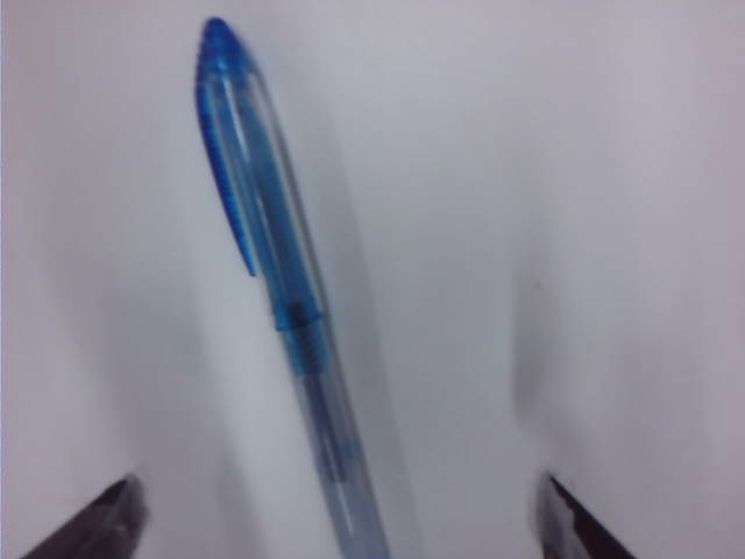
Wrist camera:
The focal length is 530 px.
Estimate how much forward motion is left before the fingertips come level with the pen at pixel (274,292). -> Around 46 millimetres to go.
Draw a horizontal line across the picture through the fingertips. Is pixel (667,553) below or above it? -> In the picture, pixel (667,553) is below the fingertips.
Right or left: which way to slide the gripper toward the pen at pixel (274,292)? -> It's left for the pen at pixel (274,292).
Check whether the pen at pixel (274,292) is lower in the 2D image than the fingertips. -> No.
